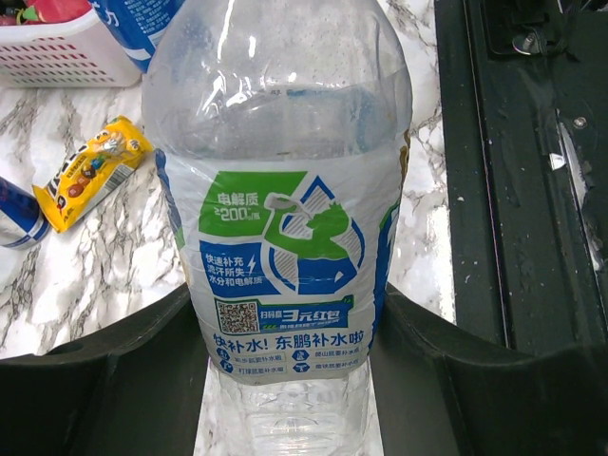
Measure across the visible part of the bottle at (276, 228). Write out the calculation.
Real size ≈ 5.3 cm
Edge pixels: (172, 228), (394, 228)
Size in the image = 394 - 172 = 222 px
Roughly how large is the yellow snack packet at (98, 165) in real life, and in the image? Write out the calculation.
Real size ≈ 11.8 cm
Edge pixels: (44, 213), (139, 131)
Size in the image = √((139 - 44)² + (213 - 131)²) = 125 px
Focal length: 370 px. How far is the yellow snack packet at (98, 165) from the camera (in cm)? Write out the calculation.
Distance = focal length × real size / size in the image = 370 × 11.8 / 125 = 34.9 cm
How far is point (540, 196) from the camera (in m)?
0.304
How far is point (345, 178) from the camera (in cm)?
7.5
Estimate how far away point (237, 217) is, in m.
0.078
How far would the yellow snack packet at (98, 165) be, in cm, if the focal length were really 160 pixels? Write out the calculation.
Distance = focal length × real size / size in the image = 160 × 11.8 / 125 = 15.1 cm
